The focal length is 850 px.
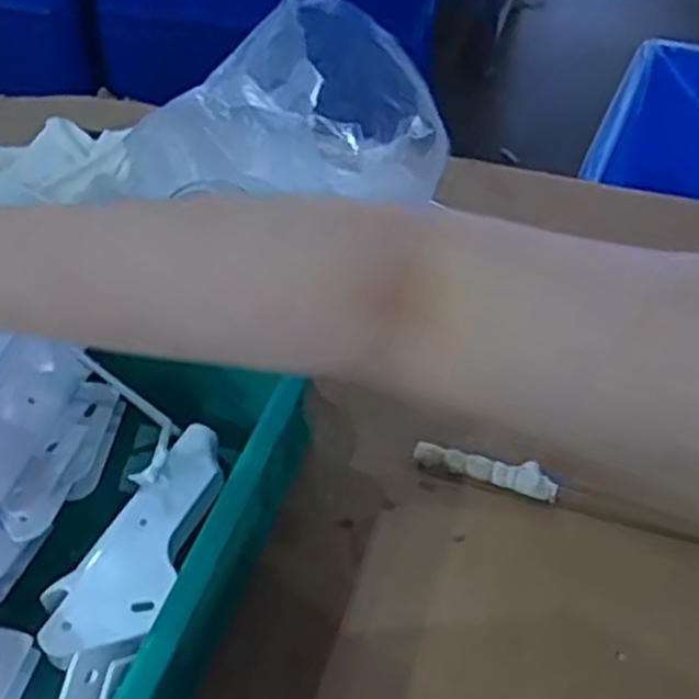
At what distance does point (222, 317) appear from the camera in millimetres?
338

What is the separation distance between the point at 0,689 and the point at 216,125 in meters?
0.361

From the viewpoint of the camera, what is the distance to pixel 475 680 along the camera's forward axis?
1.397 ft

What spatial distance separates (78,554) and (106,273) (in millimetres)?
214

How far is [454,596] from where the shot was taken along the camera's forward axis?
45.5cm

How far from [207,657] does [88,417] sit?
16.9 centimetres

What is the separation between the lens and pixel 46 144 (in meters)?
0.681

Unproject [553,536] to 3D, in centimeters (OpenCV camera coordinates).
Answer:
(11.3, 10.3, 47.9)

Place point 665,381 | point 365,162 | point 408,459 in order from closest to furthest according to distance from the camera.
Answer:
1. point 665,381
2. point 408,459
3. point 365,162

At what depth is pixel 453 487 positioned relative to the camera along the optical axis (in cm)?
50.6

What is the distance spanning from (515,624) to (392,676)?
69 millimetres

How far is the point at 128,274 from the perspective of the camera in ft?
1.069

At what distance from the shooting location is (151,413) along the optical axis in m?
0.512

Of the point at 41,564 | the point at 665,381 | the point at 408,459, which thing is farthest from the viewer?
the point at 408,459

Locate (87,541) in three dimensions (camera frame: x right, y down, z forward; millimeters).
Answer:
(-148, 108, 477)

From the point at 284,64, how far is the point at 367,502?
14.09 inches

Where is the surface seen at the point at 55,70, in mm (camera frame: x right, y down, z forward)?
(-677, -641, 1913)

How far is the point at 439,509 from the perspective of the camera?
49.5 centimetres

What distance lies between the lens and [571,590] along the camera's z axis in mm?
456

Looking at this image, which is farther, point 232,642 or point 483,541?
point 483,541

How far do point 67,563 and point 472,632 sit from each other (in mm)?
223

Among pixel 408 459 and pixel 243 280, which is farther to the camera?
pixel 408 459

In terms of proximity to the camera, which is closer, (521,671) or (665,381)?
(665,381)
